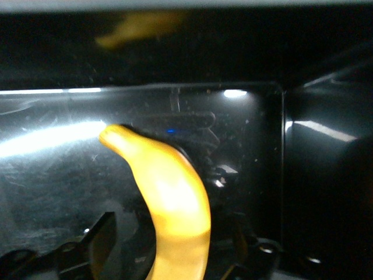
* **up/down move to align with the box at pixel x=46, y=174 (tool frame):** Up: 38 mm
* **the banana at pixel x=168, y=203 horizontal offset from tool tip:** Left: 1 mm
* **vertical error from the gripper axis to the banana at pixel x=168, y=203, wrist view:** Up: 29 mm
